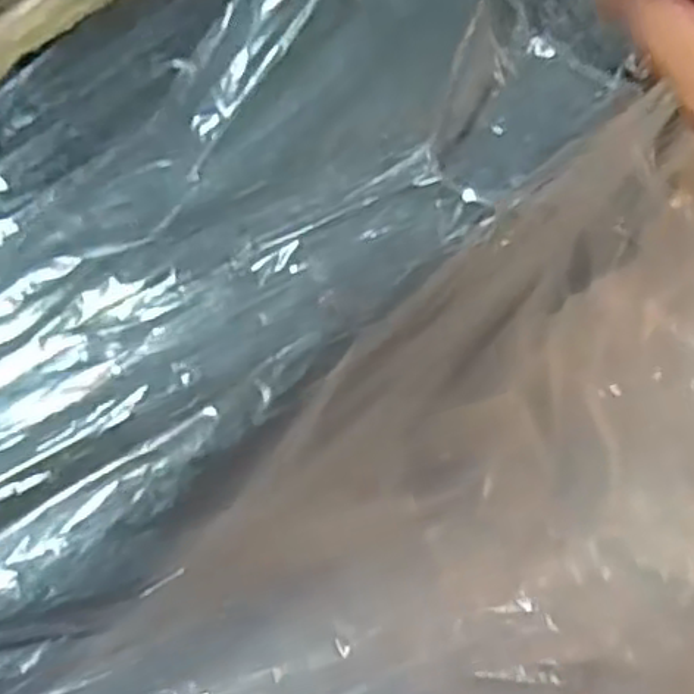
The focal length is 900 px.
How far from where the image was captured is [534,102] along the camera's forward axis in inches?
16.31

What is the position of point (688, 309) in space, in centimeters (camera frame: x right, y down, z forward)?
(28.7, -2.8, 77.9)

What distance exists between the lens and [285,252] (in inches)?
14.63

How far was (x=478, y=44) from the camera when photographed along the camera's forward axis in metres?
0.403

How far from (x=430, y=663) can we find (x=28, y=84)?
1.072 ft

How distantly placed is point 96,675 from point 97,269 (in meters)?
0.160

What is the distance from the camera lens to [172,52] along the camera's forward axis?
41.7cm

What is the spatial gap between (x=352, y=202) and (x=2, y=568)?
196 mm

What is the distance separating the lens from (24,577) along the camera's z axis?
306mm

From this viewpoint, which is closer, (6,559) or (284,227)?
(6,559)

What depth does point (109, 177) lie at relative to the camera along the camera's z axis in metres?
0.382

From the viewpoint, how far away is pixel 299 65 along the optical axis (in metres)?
0.387

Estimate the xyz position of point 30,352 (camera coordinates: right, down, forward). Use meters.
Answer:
(-0.124, 0.003, 0.353)

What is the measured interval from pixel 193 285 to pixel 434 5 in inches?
5.99

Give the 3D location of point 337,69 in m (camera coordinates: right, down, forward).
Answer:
(-0.004, -0.111, 0.389)

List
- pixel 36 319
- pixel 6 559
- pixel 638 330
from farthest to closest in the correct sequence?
pixel 638 330 > pixel 36 319 > pixel 6 559

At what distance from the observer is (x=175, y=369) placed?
1.087ft

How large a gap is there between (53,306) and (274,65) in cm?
13.3

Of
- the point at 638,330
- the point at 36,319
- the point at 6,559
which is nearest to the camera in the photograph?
the point at 6,559

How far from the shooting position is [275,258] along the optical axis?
1.216 feet

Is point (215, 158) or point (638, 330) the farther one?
point (638, 330)

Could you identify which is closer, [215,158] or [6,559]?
[6,559]

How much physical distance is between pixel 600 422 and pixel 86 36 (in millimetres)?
431
